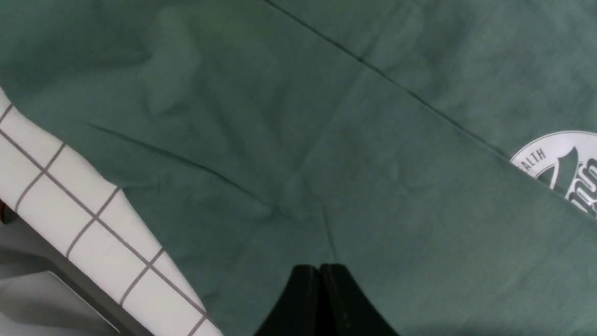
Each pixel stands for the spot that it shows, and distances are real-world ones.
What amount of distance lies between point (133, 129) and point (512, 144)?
0.770ft

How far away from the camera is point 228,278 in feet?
0.952

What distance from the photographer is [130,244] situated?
30.5 cm

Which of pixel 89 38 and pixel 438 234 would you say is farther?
pixel 89 38

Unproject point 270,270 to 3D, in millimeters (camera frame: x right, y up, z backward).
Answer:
(-17, -63, -286)

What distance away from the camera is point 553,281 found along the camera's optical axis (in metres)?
0.260

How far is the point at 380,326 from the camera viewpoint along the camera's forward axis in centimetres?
8.4

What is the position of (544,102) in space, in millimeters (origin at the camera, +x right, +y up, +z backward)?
(141, 38, -265)

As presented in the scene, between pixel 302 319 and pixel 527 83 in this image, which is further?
pixel 527 83

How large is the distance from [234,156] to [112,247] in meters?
0.102

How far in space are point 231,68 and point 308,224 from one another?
11.0 cm

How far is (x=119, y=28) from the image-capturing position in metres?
0.312

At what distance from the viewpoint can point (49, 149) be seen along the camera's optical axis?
12.53 inches

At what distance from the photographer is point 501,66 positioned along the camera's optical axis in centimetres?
27.0

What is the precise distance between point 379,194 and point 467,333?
0.095 meters

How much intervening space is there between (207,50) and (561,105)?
0.215 m

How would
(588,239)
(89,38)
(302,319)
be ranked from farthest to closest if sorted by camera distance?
(89,38) > (588,239) > (302,319)

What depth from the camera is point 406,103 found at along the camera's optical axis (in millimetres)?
278

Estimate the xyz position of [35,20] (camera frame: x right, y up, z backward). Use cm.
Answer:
(-17.9, 10.0, -32.1)

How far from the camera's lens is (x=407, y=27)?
0.279 m

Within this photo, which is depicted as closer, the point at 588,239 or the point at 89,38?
the point at 588,239

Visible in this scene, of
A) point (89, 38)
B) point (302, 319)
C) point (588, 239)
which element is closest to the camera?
point (302, 319)

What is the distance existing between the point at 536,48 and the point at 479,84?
3.7 cm
